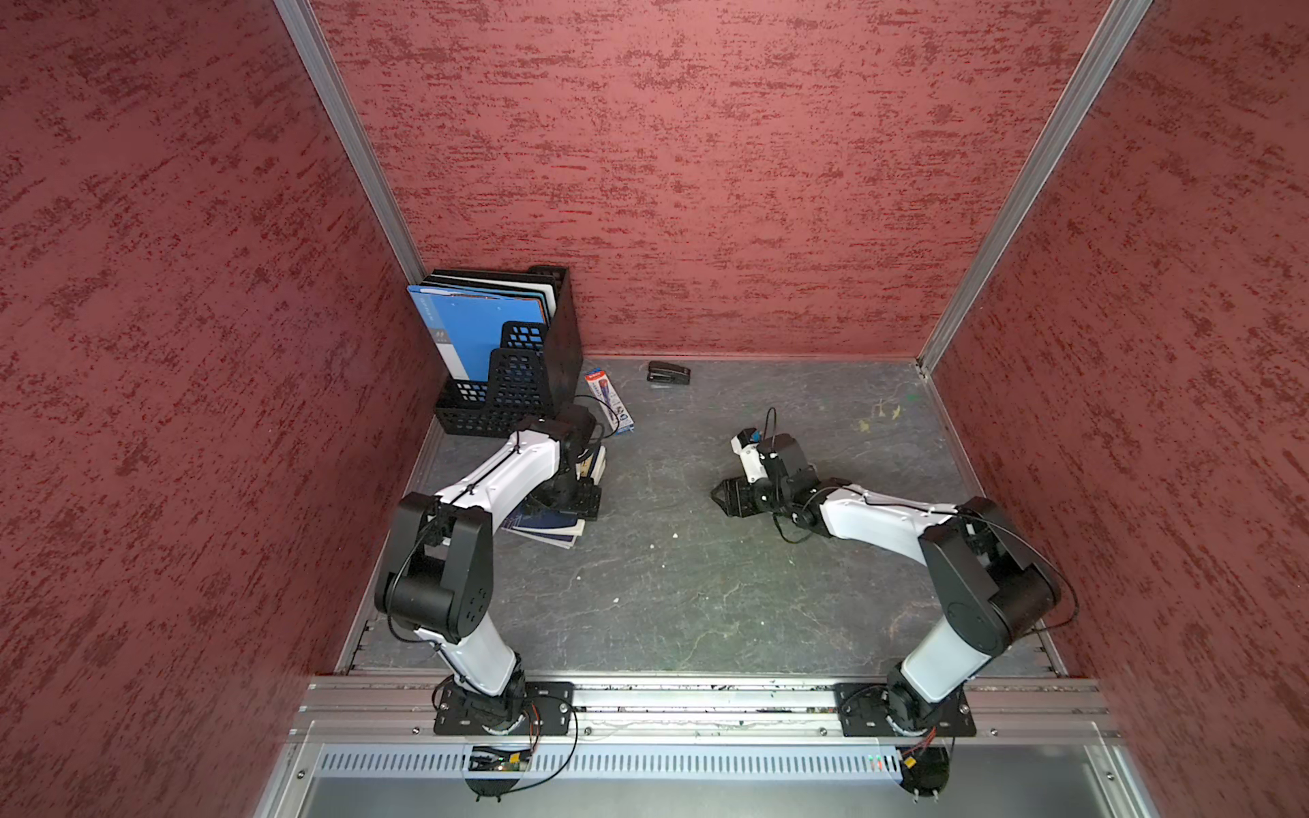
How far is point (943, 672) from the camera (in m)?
0.588
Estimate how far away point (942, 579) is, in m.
0.491
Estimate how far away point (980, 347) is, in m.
1.075
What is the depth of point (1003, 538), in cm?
49.6
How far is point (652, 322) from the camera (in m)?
1.176
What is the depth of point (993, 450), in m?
1.027
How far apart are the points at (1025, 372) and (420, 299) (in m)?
1.140
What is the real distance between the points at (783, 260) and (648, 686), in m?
0.845
